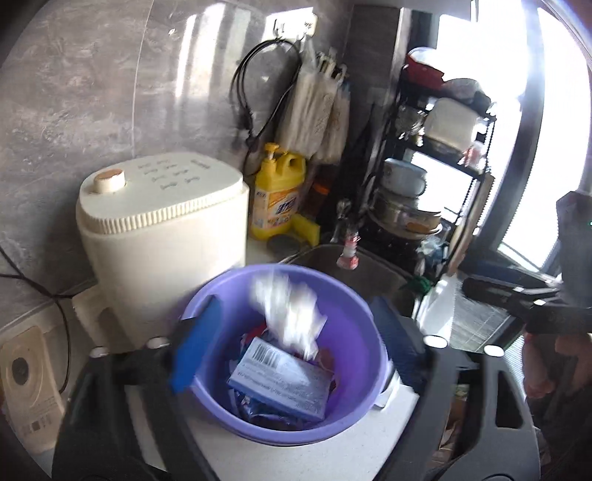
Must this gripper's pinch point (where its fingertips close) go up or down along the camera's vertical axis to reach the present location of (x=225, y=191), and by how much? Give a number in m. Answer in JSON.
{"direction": "up", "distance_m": 0.076}

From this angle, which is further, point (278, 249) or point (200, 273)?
point (278, 249)

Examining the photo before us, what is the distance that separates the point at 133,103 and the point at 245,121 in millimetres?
250

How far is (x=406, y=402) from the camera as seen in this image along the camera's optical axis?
27.1 centimetres

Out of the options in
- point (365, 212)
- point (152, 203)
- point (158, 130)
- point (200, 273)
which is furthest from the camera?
point (365, 212)

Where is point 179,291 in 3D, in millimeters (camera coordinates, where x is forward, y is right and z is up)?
(203, -115, -56)

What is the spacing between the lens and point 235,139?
0.444 meters

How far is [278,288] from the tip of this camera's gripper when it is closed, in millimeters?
134

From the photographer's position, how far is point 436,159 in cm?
48.6

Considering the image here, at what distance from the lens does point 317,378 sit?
217 millimetres

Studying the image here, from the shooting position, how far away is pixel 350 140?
643mm

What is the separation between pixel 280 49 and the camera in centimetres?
39.1

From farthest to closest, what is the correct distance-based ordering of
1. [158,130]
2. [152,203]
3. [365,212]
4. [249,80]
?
1. [365,212]
2. [249,80]
3. [158,130]
4. [152,203]

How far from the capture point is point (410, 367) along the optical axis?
7.6 centimetres

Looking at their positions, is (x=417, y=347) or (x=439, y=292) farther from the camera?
(x=439, y=292)

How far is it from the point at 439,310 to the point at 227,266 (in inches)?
20.51

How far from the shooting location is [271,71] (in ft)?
1.360

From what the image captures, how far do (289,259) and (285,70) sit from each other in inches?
18.18

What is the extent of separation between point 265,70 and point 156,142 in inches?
10.97

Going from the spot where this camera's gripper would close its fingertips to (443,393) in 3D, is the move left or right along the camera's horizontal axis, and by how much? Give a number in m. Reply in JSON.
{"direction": "right", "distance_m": 0.050}

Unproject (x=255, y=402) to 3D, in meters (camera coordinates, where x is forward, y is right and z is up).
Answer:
(0.197, -0.043, -0.182)

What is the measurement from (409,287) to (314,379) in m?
0.424

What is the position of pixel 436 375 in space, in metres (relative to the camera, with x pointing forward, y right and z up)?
(0.059, 0.051, -0.051)

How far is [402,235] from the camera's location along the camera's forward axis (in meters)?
0.575

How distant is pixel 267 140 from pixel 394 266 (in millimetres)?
472

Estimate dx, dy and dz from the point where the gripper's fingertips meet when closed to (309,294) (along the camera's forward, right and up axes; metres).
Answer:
(0.144, 0.019, -0.039)

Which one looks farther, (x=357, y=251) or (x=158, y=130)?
(x=357, y=251)
